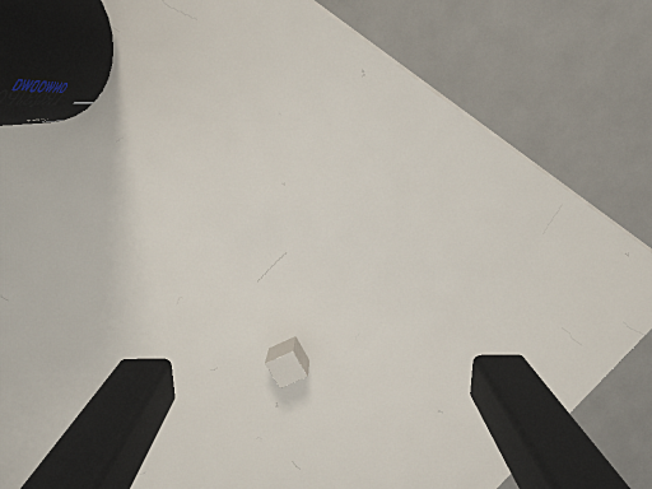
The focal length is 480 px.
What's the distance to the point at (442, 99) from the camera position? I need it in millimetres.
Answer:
224 mm
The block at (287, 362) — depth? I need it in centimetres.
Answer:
24.6 cm
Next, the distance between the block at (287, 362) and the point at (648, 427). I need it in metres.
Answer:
1.229 m
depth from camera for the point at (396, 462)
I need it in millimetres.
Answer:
283 mm
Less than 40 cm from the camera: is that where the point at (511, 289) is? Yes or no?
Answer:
yes
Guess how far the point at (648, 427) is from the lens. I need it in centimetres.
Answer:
112.0 cm
